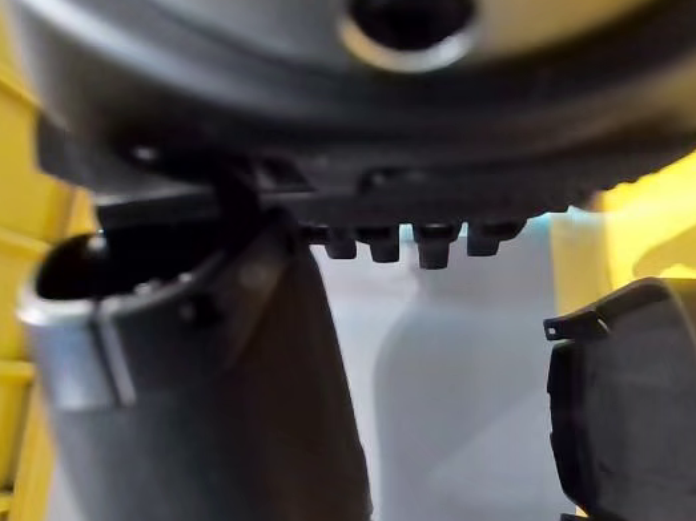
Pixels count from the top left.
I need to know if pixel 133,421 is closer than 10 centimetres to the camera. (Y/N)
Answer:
Y.
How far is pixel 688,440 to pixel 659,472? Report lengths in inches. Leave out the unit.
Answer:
0.8
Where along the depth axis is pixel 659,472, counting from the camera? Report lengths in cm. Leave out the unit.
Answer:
14.6
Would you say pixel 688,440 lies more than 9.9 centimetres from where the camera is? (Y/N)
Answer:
Y.
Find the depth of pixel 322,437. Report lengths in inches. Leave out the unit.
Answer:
2.4
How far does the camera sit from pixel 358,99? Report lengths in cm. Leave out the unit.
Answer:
6.0
